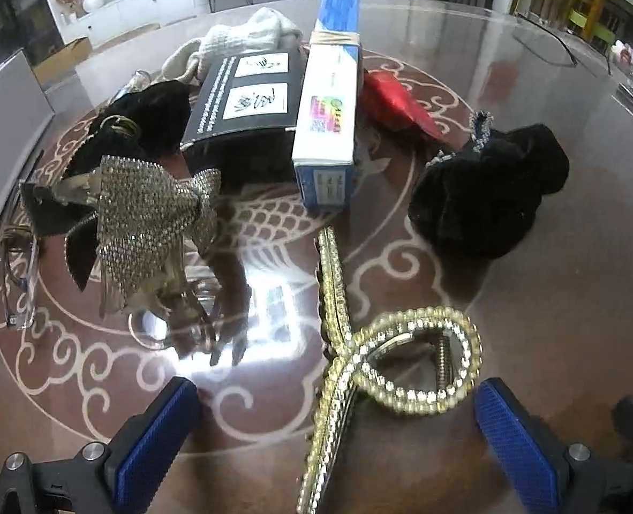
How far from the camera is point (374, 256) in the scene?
0.136 meters

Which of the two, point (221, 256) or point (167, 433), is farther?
point (221, 256)

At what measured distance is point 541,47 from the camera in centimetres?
29.6

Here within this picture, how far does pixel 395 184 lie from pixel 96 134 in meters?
0.161

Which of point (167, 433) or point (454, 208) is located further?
point (454, 208)

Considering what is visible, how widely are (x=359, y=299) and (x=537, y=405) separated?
0.085 metres

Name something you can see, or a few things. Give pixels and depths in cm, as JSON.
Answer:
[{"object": "desk", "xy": [584, 290], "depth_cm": 12.1}]

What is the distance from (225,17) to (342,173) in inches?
15.53

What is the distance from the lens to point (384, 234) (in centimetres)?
14.1

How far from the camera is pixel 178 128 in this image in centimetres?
17.4

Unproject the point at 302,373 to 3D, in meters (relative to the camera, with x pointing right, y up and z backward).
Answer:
(-0.005, -0.041, -0.112)

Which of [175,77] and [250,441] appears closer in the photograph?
[250,441]

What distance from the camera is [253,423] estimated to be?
4.05 inches

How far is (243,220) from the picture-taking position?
5.86 inches

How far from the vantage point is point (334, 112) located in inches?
4.66

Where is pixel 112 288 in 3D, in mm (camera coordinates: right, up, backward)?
(-63, -8, -87)

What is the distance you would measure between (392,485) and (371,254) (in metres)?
0.091

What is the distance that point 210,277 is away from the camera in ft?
0.440
